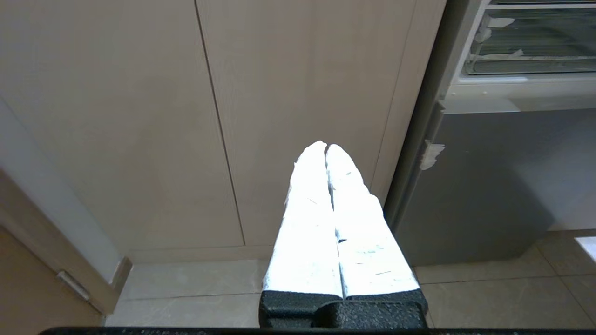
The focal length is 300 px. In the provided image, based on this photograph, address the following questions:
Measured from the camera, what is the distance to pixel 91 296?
3.290 ft

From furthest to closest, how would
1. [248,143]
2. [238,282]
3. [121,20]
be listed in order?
[238,282] → [248,143] → [121,20]

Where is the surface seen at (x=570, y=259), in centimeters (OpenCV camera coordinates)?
(116.8, 38.2, 128.4)

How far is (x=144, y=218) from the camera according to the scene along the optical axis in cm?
104.9

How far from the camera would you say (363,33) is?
66.4 centimetres

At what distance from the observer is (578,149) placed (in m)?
0.839

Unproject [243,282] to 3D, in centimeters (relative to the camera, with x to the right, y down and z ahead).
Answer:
(-22.0, 44.9, 121.4)

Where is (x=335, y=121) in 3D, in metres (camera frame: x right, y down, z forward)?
(0.101, -0.134, 0.824)

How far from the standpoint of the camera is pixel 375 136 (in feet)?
2.851

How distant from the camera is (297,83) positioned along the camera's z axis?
2.409 feet

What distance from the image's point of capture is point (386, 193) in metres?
1.044

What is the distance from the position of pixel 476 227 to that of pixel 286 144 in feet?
2.521

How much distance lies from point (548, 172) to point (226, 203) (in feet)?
3.312

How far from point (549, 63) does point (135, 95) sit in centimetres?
102.5

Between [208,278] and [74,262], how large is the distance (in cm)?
46.9

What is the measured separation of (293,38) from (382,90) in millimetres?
263

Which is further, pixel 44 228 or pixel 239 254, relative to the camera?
pixel 239 254

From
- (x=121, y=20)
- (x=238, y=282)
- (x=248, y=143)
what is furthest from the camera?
(x=238, y=282)

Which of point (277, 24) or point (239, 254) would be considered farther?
point (239, 254)

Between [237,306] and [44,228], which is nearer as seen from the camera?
[44,228]

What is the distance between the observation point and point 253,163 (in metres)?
0.908

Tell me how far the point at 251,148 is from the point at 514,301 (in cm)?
117.8

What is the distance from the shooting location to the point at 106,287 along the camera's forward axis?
108.5 centimetres
